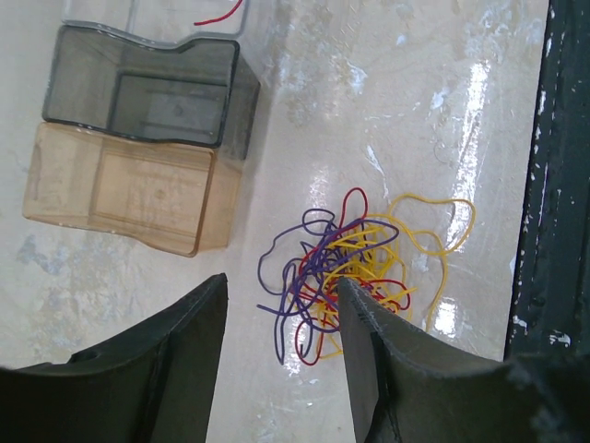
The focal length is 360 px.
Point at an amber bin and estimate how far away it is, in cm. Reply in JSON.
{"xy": [167, 196], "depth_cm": 33.6}
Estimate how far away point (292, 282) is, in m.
0.30
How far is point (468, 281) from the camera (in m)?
0.28
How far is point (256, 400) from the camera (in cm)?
31.2
